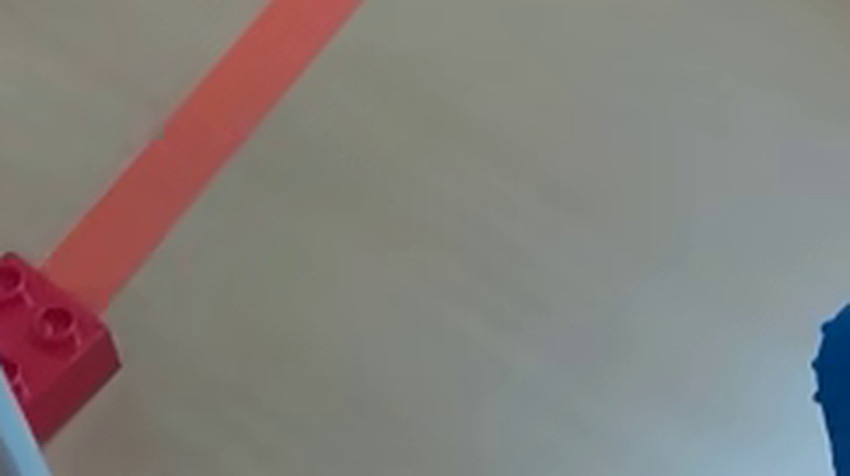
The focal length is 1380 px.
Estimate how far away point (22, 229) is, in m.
0.337
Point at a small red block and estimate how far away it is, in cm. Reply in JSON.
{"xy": [50, 341], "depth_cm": 30.0}
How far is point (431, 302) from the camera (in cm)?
32.8
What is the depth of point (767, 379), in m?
0.319
